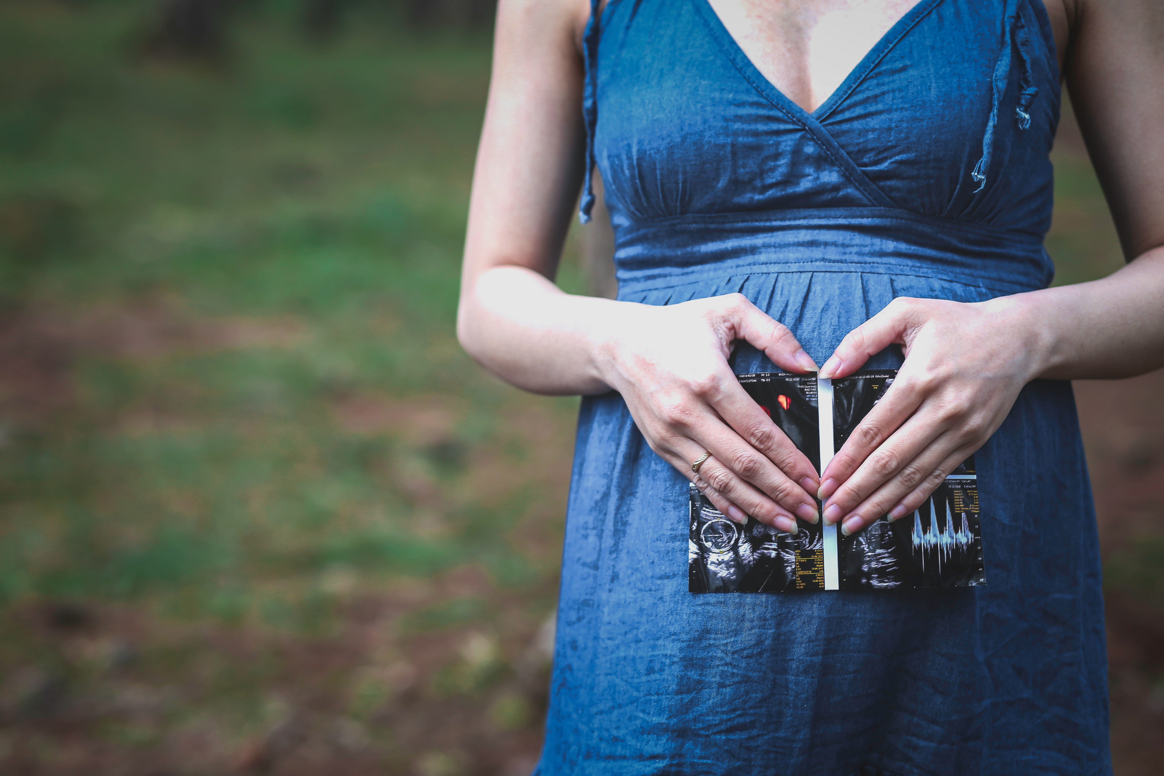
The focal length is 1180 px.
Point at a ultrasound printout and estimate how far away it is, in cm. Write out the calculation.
Pixel: (858, 554)
Edges: (690, 500), (979, 526)
Span in the image = sqrt((979 - 690)**2 + (526 - 500)**2) = 290 px
Actual span ~ 19.5 cm
Depth = focal length * actual span / span in the image = 1180 * 19.5 / 290 = 79.3 cm
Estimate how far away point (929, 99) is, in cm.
82.1
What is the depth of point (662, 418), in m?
0.79
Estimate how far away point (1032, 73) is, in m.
0.84
